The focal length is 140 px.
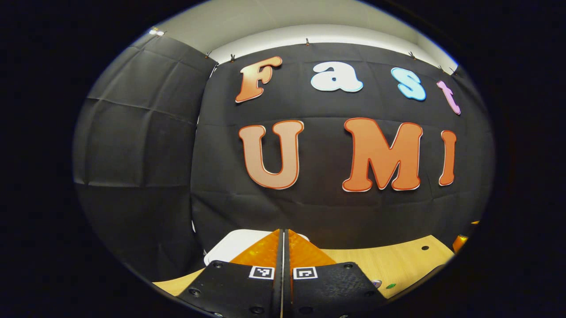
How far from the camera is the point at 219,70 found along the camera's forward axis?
2.632 feet

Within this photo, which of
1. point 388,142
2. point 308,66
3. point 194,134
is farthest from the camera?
point 194,134

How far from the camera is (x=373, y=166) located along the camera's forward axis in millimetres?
497

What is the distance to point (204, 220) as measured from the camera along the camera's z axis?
71.5 centimetres

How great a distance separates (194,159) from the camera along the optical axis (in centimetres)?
72.9

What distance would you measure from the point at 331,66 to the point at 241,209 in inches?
39.34

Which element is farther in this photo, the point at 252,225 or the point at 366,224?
the point at 252,225

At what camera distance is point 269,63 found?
2.184 feet

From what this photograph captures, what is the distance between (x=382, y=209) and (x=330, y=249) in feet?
1.265

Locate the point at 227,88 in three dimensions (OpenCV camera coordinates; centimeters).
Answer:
(-36.1, -54.2, 77.0)

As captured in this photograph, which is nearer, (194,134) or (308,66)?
(308,66)

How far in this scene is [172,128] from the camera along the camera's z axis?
0.579 m

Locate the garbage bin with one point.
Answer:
(230,248)

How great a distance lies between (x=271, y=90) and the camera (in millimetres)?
660

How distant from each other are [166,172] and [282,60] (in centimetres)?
96.2

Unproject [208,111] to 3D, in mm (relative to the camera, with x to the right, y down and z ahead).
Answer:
(-461, -351, 750)

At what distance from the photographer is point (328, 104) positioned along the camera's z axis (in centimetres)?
55.7

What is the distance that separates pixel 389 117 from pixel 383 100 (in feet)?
0.312
